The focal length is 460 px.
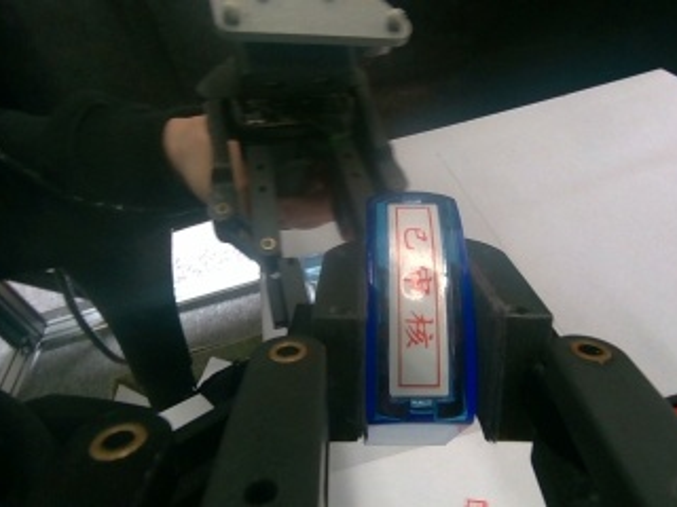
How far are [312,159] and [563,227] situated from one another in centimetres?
25.3

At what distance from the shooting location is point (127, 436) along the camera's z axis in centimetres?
6.0

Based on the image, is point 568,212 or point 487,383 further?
point 568,212

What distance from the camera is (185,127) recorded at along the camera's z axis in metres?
0.270

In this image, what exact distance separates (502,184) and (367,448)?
0.891ft

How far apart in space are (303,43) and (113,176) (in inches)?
7.09

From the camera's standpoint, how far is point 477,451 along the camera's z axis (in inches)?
9.95

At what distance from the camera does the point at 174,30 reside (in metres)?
0.902

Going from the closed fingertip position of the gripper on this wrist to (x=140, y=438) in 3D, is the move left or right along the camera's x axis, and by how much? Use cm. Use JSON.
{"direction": "left", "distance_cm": 4.1}

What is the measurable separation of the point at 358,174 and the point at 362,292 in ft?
0.378

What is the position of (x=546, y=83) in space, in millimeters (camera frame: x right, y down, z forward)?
(512, -419, 1092)

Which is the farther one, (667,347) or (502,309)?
(667,347)

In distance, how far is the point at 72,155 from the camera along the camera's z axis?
0.288 m

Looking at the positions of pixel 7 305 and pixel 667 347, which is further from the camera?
pixel 7 305

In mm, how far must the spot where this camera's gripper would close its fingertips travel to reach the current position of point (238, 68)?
110

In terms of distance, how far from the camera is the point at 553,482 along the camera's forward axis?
2.70 inches

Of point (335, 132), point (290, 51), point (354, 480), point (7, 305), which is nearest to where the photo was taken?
point (290, 51)

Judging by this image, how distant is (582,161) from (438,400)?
0.413m

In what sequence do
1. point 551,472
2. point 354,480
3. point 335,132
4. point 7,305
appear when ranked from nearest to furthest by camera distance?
point 551,472, point 335,132, point 354,480, point 7,305

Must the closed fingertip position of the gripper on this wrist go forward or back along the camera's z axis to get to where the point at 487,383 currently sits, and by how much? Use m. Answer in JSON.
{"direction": "back", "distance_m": 0.032}

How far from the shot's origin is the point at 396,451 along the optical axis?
26.4 centimetres

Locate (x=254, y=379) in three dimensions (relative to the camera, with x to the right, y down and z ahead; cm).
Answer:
(-1.2, 1.8, 6.5)

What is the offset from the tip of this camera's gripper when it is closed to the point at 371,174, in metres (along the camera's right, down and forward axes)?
(-0.002, -0.040, 0.084)

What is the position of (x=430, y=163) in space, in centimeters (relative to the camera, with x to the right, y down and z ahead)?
(9.6, -9.3, 47.0)

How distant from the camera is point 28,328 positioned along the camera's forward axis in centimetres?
144.1

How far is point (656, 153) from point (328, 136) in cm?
36.9

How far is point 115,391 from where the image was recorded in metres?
1.121
